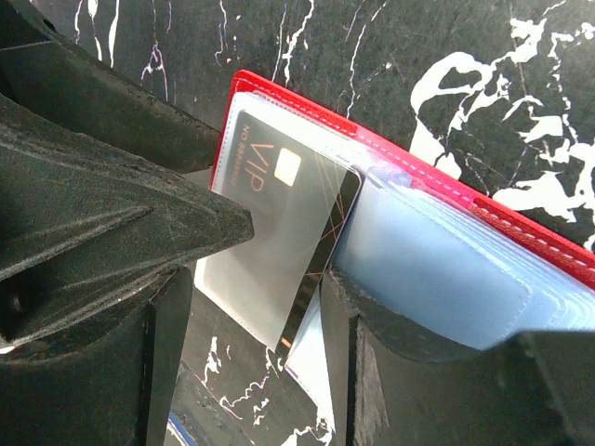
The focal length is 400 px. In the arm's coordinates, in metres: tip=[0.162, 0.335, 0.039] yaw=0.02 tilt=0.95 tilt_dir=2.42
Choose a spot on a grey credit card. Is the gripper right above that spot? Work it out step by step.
Grey credit card: pixel (297, 190)
Going straight down, the gripper lands at: (274, 266)
Offset right in the image ≈ 0.012 m
Offset up in the image ≈ 0.032 m
Image right, in the arm's axes = (cos(yaw), sin(yaw)) = (cos(0.02), sin(0.02)) = (1.000, 0.020)
Image up, in the arm's axes = (-sin(yaw), cos(yaw)) = (-0.020, 1.000)
Move = offset right × image right + offset up × image up = 0.012 × (1.000, 0.020) + 0.032 × (-0.020, 1.000) = (0.011, 0.032) m
New position = tip + move = (0.162, 0.335) + (0.011, 0.032) = (0.173, 0.367) m
Distance to move = √(0.011² + 0.032²) = 0.034 m
Lined up (within 0.02 m)? 0.034 ≥ 0.02, so no
